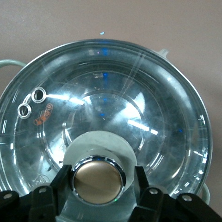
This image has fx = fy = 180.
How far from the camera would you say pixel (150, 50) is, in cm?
17.7 cm
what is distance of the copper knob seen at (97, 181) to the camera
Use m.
0.139 m
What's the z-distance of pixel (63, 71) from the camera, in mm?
192 mm
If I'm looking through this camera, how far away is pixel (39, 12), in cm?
29.8 cm
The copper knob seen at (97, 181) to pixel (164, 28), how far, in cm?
27.3 cm
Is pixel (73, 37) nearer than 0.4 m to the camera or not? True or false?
True
